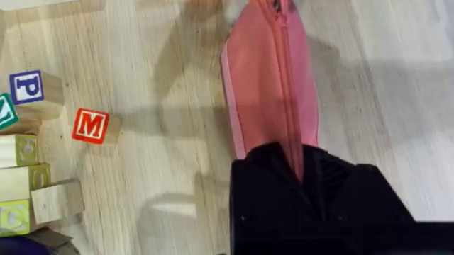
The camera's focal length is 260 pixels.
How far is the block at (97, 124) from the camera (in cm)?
23.6
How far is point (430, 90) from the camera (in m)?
0.27
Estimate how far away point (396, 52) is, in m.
0.28
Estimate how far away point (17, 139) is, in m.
0.24
